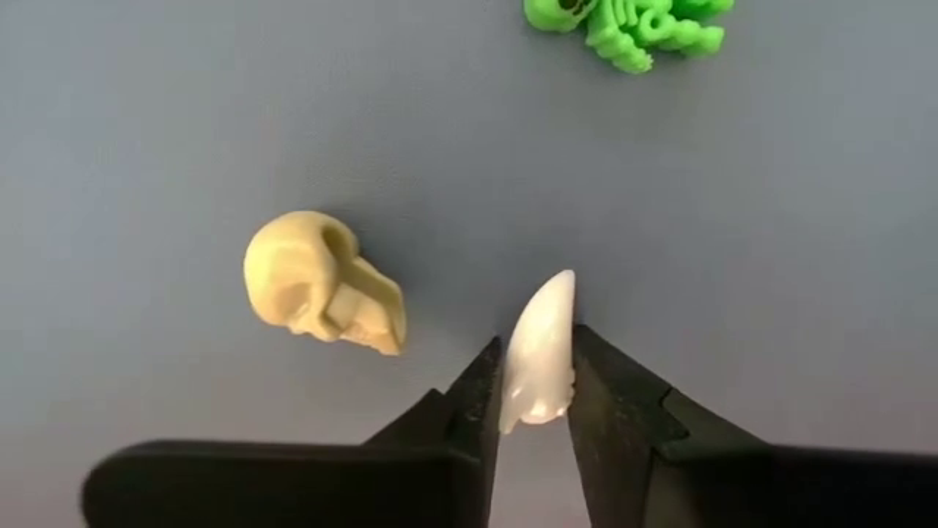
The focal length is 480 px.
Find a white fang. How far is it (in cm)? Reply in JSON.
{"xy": [538, 352], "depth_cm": 9.8}
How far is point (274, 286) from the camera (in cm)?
8.3
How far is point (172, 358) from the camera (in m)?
0.11
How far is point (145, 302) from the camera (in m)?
0.10
